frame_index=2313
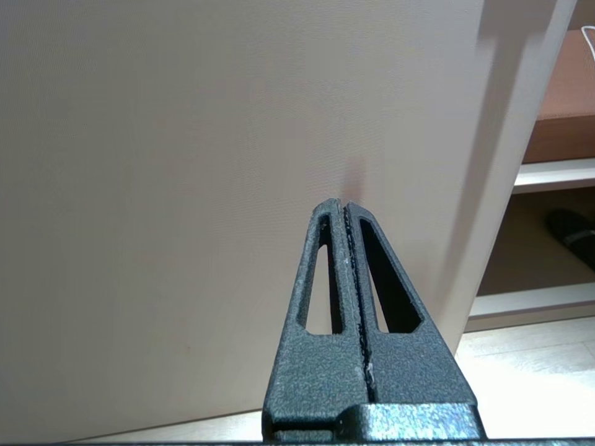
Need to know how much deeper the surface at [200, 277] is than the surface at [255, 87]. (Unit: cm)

About 15 centimeters.

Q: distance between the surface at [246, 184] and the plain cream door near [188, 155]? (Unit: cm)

About 7 centimeters.

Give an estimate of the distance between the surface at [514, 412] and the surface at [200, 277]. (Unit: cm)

About 68 centimeters.

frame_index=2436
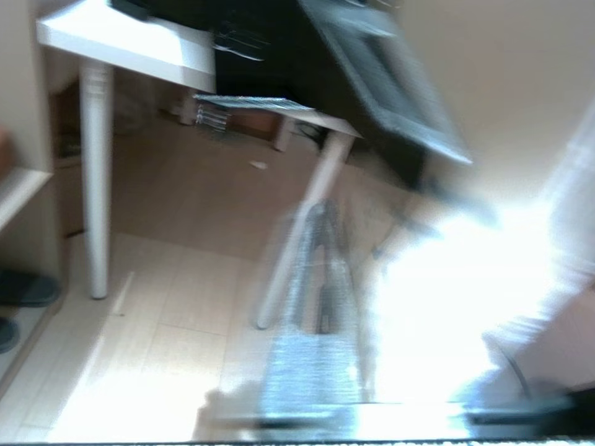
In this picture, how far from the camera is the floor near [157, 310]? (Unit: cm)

About 113 centimeters.

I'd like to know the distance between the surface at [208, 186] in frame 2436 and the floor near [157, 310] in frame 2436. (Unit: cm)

About 60 centimeters.

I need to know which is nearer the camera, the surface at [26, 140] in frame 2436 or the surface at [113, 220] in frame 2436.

The surface at [26, 140] in frame 2436.

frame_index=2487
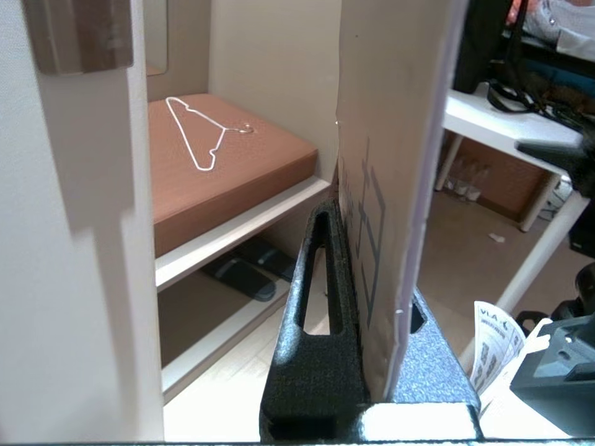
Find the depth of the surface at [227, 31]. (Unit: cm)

About 111 centimeters.

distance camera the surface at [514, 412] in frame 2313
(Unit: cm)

About 78 centimeters.

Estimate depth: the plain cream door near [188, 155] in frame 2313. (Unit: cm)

About 44 centimeters.

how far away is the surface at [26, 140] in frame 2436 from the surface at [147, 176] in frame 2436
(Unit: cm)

About 75 centimeters.

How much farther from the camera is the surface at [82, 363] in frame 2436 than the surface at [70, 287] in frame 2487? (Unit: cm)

53 centimeters.

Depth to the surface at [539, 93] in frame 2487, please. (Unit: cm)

About 96 centimeters.

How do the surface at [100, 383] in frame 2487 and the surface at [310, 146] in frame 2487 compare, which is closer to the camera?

The surface at [100, 383] in frame 2487.

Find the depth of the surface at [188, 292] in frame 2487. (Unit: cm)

About 116 centimeters.

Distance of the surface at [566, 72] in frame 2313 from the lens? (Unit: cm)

About 75 centimeters.

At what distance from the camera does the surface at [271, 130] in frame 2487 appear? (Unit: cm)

About 110 centimeters.

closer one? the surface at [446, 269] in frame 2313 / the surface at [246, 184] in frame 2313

The surface at [246, 184] in frame 2313.

